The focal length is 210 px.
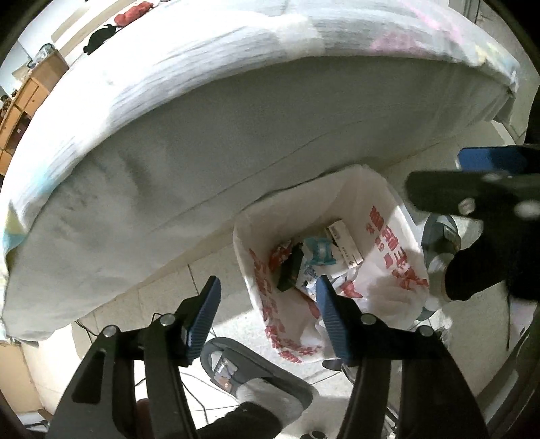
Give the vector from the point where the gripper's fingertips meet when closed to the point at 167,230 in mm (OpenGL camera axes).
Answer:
(-91, 32, -43)

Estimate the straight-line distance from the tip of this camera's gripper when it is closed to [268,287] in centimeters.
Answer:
18.6

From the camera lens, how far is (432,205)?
69mm

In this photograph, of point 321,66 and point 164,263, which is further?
point 164,263

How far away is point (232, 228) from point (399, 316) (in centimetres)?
28.5

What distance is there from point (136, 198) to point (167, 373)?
100mm

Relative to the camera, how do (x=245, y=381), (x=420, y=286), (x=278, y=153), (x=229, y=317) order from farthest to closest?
(x=229, y=317)
(x=245, y=381)
(x=420, y=286)
(x=278, y=153)

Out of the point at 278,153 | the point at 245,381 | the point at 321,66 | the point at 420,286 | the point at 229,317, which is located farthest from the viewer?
the point at 229,317

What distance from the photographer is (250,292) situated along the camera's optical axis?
0.796ft

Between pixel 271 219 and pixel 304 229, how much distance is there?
0.362ft

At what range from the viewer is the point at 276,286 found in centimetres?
36.1

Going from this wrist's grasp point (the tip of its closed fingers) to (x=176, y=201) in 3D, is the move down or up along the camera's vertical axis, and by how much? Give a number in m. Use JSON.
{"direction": "up", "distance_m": 0.053}

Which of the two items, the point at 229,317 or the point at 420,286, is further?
the point at 229,317

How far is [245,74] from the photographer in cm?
6.4

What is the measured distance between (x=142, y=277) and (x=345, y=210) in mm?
354

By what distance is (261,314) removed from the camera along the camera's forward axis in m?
0.23

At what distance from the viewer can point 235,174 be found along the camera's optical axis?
149 mm

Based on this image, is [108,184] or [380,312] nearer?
[108,184]

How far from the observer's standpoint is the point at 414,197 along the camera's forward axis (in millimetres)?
78

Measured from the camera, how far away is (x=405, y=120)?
0.16 metres

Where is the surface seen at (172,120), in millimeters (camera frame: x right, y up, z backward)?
(-39, 44, -71)

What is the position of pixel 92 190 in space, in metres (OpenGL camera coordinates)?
(-0.088, 0.019, -0.076)

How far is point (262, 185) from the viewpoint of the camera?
0.20 meters

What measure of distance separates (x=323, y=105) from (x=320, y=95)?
13mm

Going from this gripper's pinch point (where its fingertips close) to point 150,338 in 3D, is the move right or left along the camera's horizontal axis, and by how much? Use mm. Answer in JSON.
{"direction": "left", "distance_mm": 44}

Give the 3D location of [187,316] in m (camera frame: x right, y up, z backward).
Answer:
(-0.034, -0.038, -0.079)

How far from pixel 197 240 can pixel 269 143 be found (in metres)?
0.19
